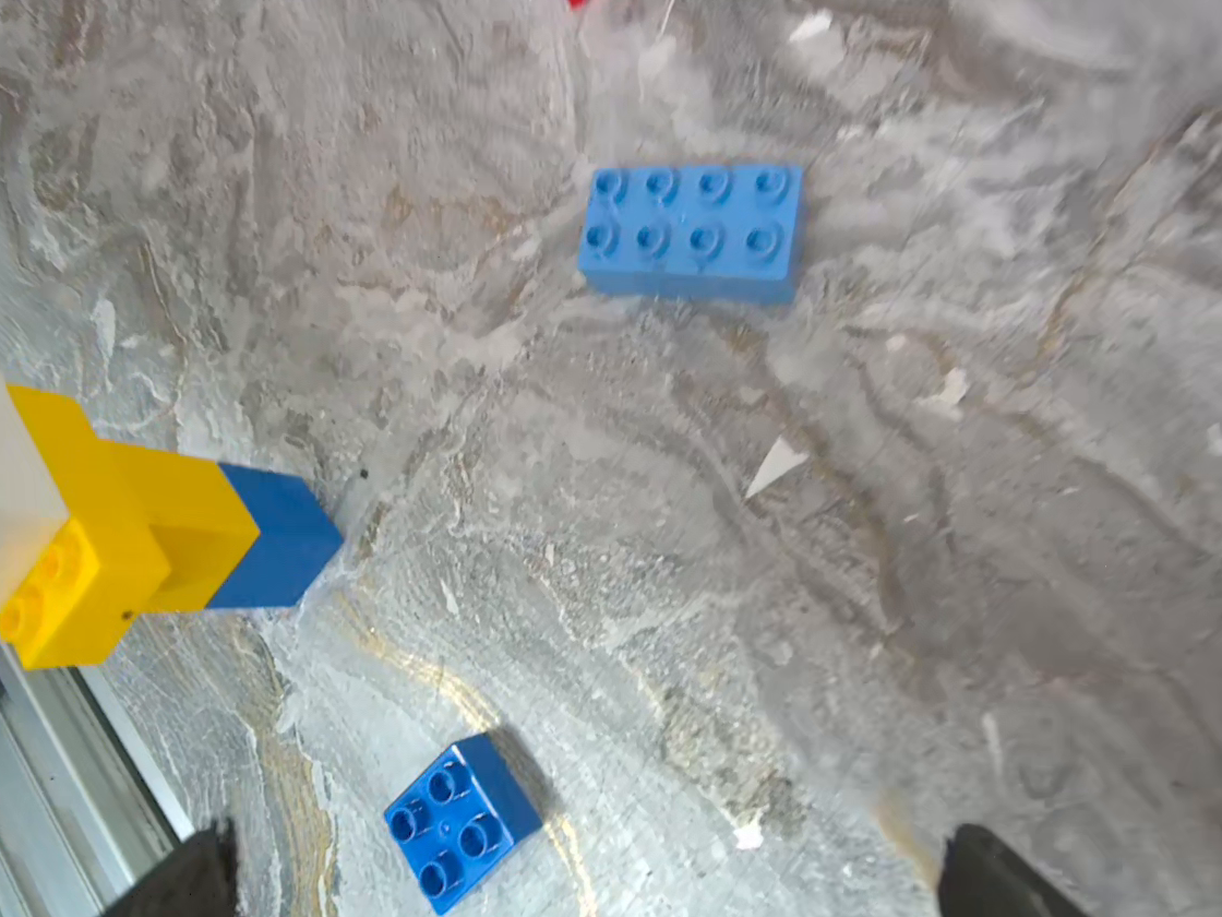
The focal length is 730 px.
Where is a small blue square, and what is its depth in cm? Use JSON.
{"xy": [460, 823], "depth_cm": 21.3}
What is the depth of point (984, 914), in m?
0.09
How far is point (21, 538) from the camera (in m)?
0.17
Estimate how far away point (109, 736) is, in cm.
28.9
